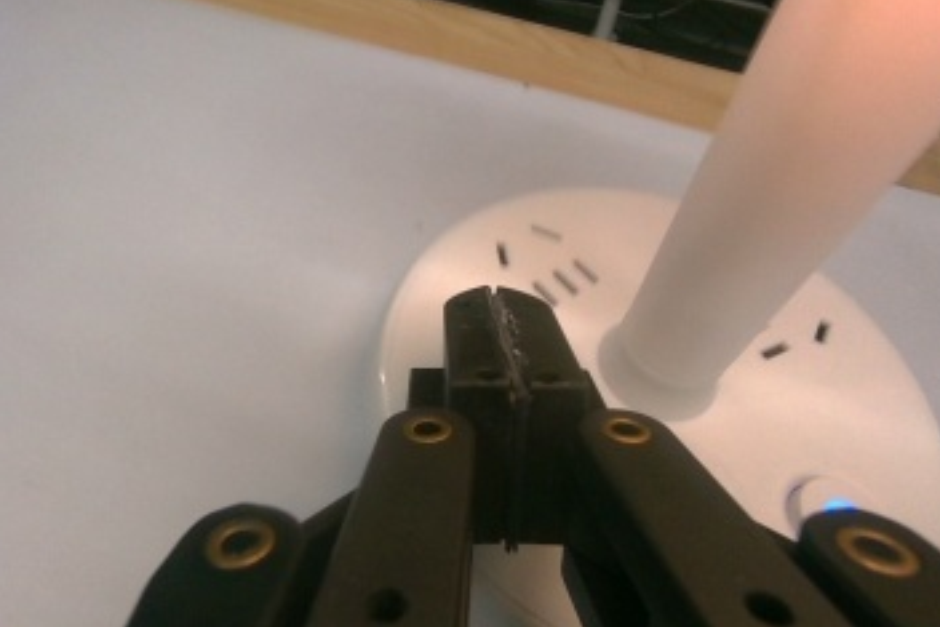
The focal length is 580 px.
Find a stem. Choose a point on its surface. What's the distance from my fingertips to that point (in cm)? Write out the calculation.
Where the fingertips would meet: at (480, 342), depth ≈ 11.2 cm
Stem: at (781, 190), depth ≈ 7.4 cm
Ahead = object depth - fingertip depth = 7.4 - 11.2 = -3.8 cm
Right of the fingertips ≈ 3.5 cm
Down from the fingertips ≈ -2.2 cm
Total distance = sqrt(ahead^2 + right^2 + down^2) = sqrt((-3.8)^2 + 3.5^2 + (-2.2)^2) = 5.6 cm
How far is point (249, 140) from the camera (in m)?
0.20
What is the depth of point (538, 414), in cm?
7.5
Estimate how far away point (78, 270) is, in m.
0.16
